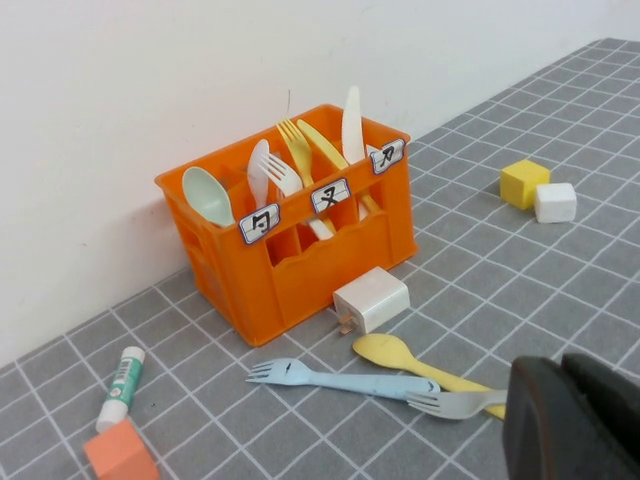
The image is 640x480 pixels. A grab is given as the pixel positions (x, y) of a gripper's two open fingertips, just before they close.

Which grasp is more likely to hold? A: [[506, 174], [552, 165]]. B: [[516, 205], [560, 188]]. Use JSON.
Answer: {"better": "B", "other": "misses"}

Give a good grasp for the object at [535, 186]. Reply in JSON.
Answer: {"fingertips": [[527, 207], [578, 199]]}

